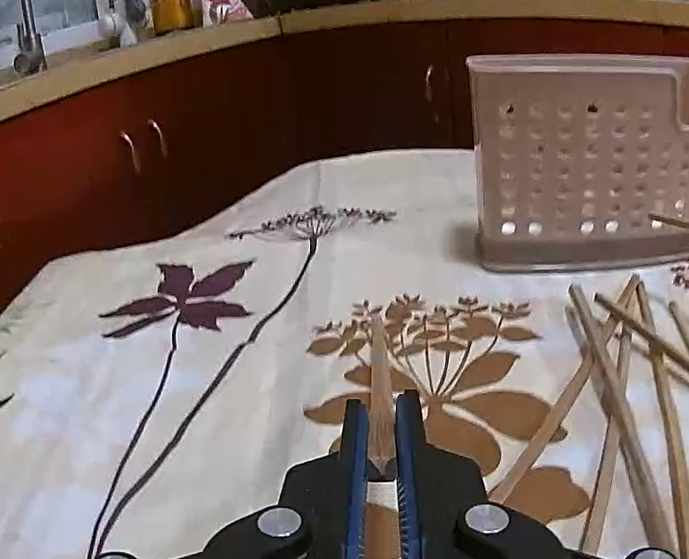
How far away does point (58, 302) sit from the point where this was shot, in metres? Approx. 0.437 m
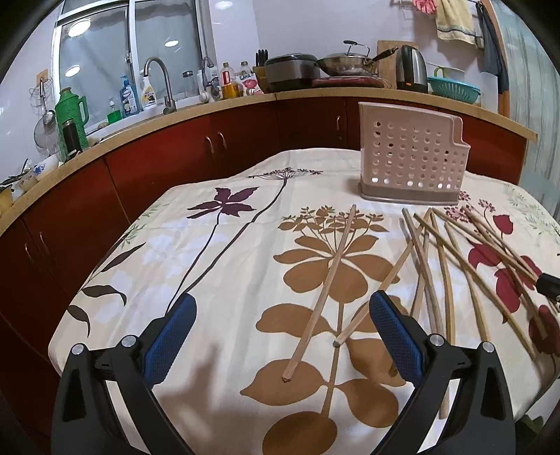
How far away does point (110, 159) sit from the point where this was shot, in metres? Approx. 0.450 m
